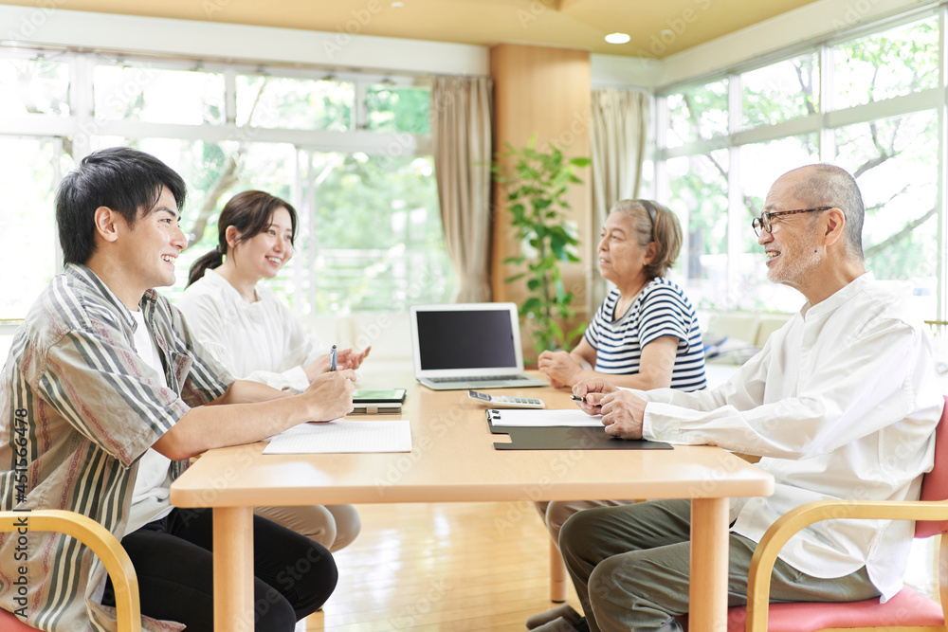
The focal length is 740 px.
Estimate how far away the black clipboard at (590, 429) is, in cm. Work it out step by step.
Edges: (494, 445), (670, 445)
Real size ~ 34.8 cm
Apparent size = 670 - 494 = 176 px
Depth = focal length * real size / apparent size = 740 * 34.8 / 176 = 146.3 cm
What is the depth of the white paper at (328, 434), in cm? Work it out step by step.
Edges: (270, 438), (411, 435)
Real size ~ 28.0 cm
Apparent size = sqrt((411 - 270)**2 + (438 - 435)**2) = 141 px
Depth = focal length * real size / apparent size = 740 * 28.0 / 141 = 147.0 cm
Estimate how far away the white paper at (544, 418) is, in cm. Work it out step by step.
Edges: (486, 417), (600, 417)
Real size ~ 25.9 cm
Apparent size = 600 - 486 = 114 px
Depth = focal length * real size / apparent size = 740 * 25.9 / 114 = 168.1 cm
